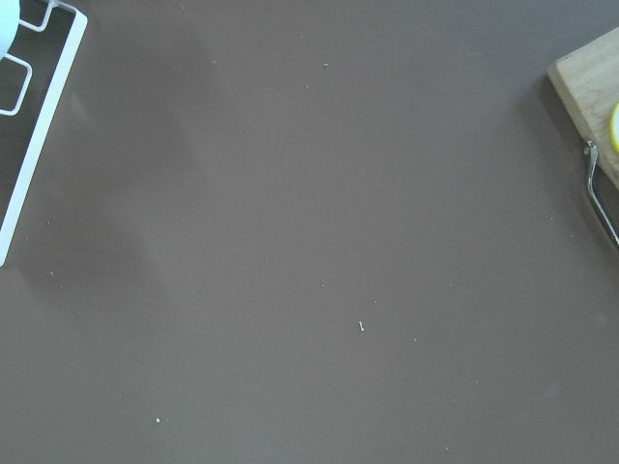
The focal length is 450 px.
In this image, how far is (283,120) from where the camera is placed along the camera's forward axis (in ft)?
1.179

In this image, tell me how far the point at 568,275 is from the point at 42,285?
426 millimetres

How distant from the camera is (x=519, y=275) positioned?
0.343 meters

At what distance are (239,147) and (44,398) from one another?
10.77 inches

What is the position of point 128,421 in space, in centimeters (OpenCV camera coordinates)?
(-15.3, 15.8, 37.8)

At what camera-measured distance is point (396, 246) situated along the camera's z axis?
35.2 centimetres

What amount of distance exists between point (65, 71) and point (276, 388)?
31.6cm

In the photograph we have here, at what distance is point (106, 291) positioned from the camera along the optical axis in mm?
378

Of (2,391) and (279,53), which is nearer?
(279,53)

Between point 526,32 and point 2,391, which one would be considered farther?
point 2,391

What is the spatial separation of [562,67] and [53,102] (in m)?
0.399

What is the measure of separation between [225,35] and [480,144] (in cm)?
21.9

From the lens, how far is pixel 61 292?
382 mm

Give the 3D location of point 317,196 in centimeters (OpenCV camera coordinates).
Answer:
(0.6, -3.0, 35.8)

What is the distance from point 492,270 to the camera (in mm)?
345

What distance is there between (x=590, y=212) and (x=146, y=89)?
36.2 centimetres

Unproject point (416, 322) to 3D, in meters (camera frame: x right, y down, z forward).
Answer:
(0.083, 0.069, 0.351)

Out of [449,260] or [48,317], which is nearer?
[449,260]

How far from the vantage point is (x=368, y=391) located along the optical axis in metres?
0.356

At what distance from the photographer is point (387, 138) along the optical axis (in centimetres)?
35.1

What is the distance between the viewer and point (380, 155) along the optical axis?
1.155 ft
